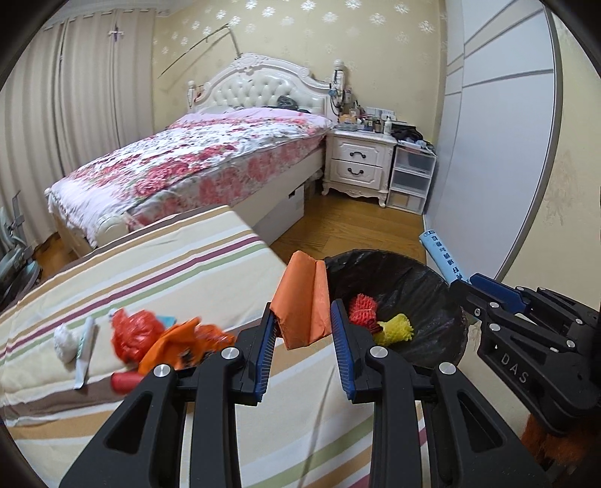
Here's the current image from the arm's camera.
The spot at pixel (345, 96) — depth?
A: 649.5 centimetres
B: 167.1 centimetres
C: 1280.2 centimetres
D: 329.5 centimetres
B

Depth estimate for the striped mattress seen at (188, 270), please.
A: 3.9 centimetres
B: 26.7 centimetres
C: 14.1 centimetres
D: 7.4 centimetres
B

How far from the camera would you say the folded orange paper seen at (302, 300) is?
A: 6.2 centimetres
B: 3.2 centimetres
C: 11.9 centimetres
C

What's the distance between the folded orange paper seen at (302, 300) and the striped mattress seen at (188, 270)?
A: 44.3 centimetres
B: 9.8 centimetres
C: 94.4 centimetres
D: 20.8 centimetres
D

What's the distance from my viewpoint to the spot at pixel (228, 162)?
A: 140.7 centimetres
B: 252.0 centimetres
C: 43.8 centimetres
D: 78.5 centimetres
D

What is the distance between the camera and the spot at pixel (210, 157)?
A: 74.1 centimetres
B: 145.9 centimetres
A

